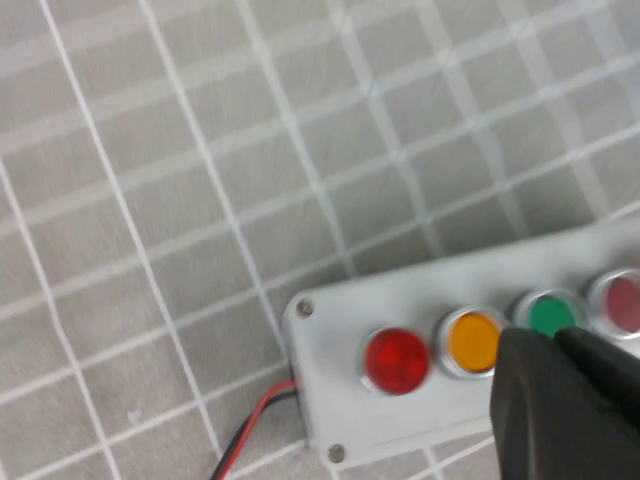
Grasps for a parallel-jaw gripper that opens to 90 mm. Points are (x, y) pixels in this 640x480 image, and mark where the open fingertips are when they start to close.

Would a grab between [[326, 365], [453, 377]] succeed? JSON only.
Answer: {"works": true}

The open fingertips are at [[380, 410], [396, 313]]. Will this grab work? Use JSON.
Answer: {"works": true}

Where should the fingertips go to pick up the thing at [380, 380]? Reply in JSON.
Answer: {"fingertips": [[377, 422], [403, 302]]}

